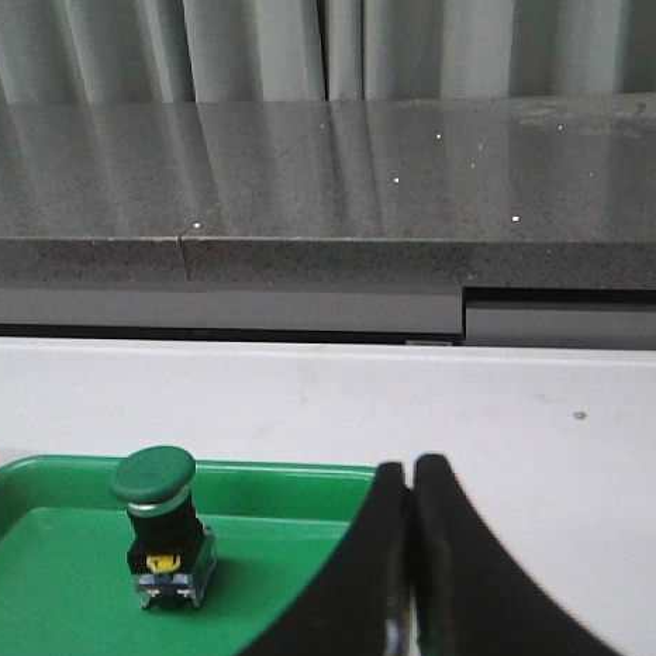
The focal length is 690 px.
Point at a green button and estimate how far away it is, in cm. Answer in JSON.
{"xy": [151, 475], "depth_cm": 32.1}
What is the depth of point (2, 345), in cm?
61.1
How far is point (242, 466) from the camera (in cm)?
40.5
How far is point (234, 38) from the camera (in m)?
1.04
